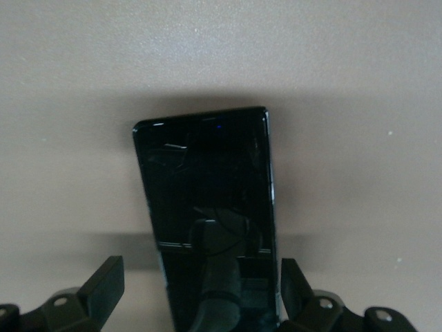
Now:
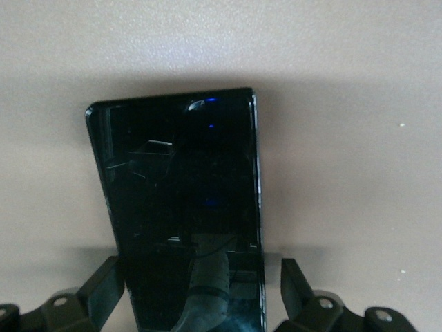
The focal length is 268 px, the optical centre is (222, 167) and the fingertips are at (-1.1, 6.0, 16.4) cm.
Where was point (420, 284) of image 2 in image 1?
[415, 272]
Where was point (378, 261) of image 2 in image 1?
[376, 250]
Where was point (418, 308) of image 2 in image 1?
[415, 293]
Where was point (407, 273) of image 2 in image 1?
[403, 261]
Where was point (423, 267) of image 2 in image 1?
[418, 255]
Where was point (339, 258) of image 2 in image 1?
[339, 247]
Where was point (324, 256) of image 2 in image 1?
[324, 244]
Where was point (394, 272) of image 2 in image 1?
[390, 260]
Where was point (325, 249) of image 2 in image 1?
[325, 239]
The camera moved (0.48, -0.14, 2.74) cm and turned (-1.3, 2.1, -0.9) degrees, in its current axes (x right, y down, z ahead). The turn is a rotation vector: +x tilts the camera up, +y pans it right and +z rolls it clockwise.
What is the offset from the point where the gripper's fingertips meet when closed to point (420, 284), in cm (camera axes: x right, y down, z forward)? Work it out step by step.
Same point in image 1: (415, 272)
Lens distortion: small
Without the rotation = (415, 272) rotated by (1.3, -2.1, 0.9) degrees = (397, 265)
Parallax in x = 397 - 420 = -23 px
Pixels from centre = 397 - 222 = 175 px
Depth = (focal length * move right - pixels from centre * move ahead) / parallax = (268 * 0.48 - 175 * 2.74) / (-23) = (128.64 - 479.5) / (-23) = -350.86 / (-23) = 15.3 cm
Right of the camera ~ 11.4 cm
Down from the camera ~ 6.8 cm
Offset = (right, down, depth) - fingertips = (11.4, 6.8, 15.3) - (-1.1, 6.0, 16.4) = (12.5, 0.8, -1.1) cm
If I closed now, would that point be between the fingertips? no
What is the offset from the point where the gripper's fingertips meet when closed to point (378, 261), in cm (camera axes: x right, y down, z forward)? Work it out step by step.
Same point in image 1: (376, 250)
Lens distortion: small
Without the rotation = (376, 250) rotated by (1.3, -2.1, 0.9) degrees = (361, 244)
Parallax in x = 361 - 378 = -17 px
Pixels from centre = 361 - 222 = 139 px
Depth = (focal length * move right - pixels from centre * move ahead) / parallax = (268 * 0.48 - 139 * 2.74) / (-17) = (128.64 - 380.86) / (-17) = -252.22 / (-17) = 14.8 cm
Right of the camera = (x - centre x) * depth / focal length = (378 - 222) * 14.8 / 268 = 8.6 cm
Down from the camera = (y - centre y) * depth / focal length = (261 - 167) * 14.8 / 268 = 5.2 cm
Offset = (right, down, depth) - fingertips = (8.6, 5.2, 14.8) - (-1.1, 6.0, 16.4) = (9.7, -0.8, -1.6) cm
If I closed now, would that point be between the fingertips? no
